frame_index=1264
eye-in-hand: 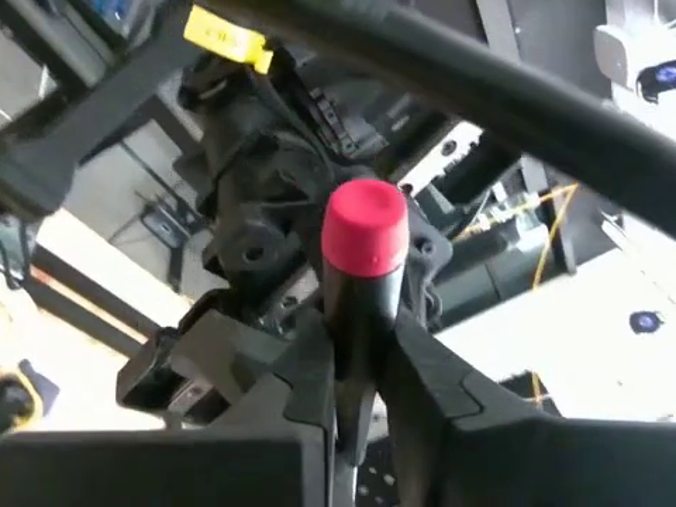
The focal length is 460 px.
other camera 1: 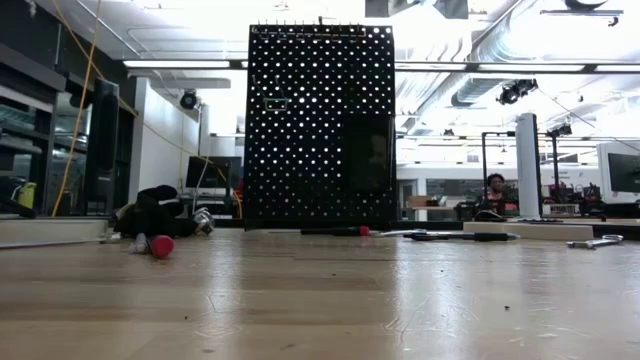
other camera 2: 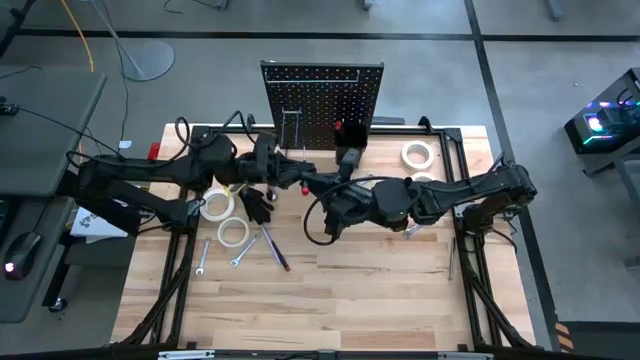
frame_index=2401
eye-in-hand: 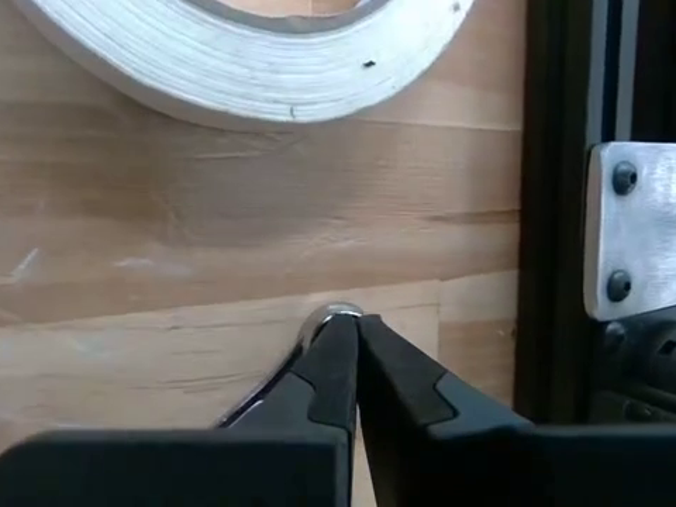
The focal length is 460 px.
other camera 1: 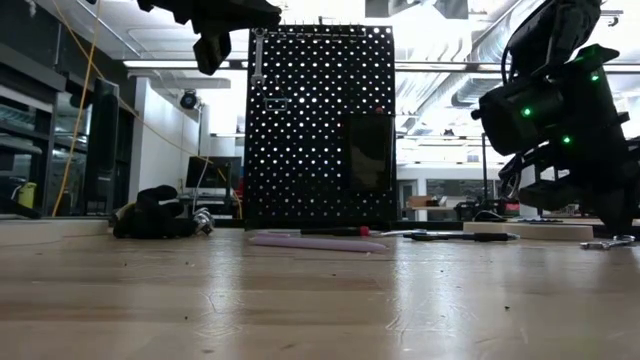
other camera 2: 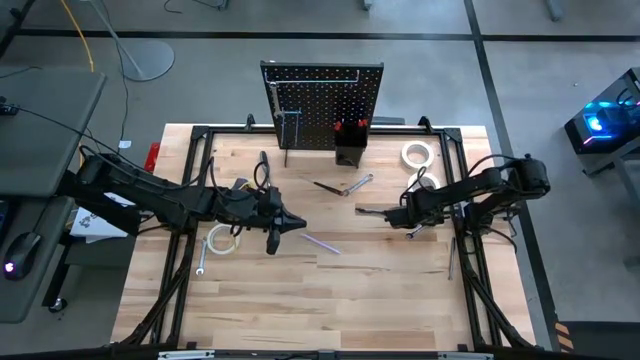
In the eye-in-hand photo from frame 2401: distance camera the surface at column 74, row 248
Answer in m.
It's roughly 0.092 m from the lens.

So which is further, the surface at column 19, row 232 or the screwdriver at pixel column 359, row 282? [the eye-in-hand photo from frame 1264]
The surface at column 19, row 232, it's more distant.

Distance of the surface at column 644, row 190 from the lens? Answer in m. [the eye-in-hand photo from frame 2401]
Close to 0.136 m.

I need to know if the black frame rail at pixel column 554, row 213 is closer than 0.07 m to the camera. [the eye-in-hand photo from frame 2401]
nope

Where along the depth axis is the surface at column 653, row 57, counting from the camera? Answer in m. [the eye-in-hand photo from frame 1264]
The camera is 2.908 m from the surface at column 653, row 57.

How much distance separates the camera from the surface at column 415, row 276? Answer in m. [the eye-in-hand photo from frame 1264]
About 0.157 m from the camera.

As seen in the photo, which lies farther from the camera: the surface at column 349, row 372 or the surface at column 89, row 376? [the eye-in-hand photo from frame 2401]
The surface at column 89, row 376 lies farther out.

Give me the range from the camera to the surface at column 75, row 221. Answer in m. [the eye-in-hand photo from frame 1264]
Its depth is about 0.700 m.

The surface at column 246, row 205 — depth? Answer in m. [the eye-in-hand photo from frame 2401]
About 0.109 m.

